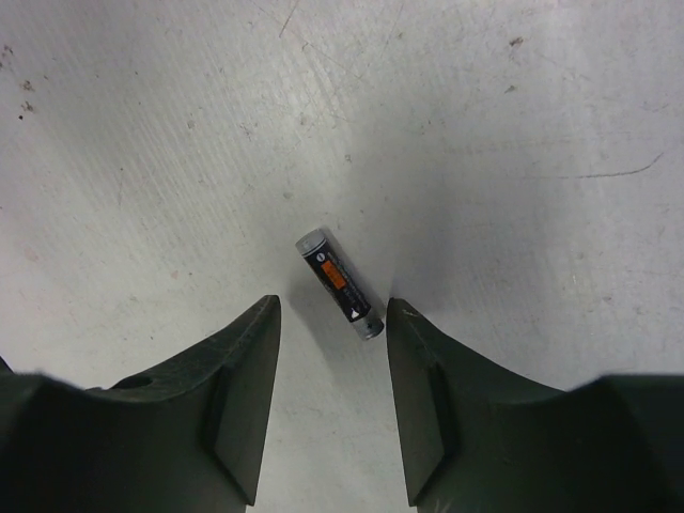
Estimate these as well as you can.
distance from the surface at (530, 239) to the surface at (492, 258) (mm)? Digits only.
13
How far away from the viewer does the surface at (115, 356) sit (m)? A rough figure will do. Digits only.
0.20
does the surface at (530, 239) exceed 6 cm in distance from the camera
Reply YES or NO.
YES
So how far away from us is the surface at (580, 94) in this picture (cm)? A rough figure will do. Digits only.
11
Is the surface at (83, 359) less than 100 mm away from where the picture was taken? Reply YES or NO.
NO
